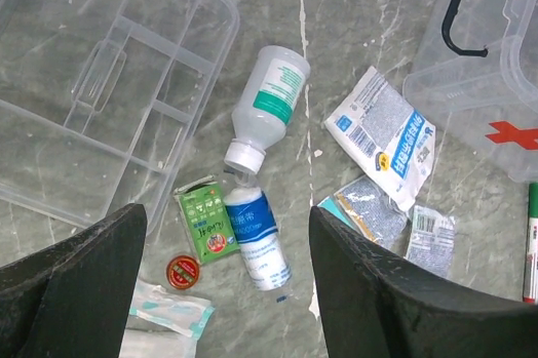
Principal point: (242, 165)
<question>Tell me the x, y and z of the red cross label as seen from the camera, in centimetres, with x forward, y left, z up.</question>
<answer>(35.9, -25.7, 2.5)</answer>
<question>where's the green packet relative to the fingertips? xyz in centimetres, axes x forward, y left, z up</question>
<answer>(16.0, 2.9, -2.0)</answer>
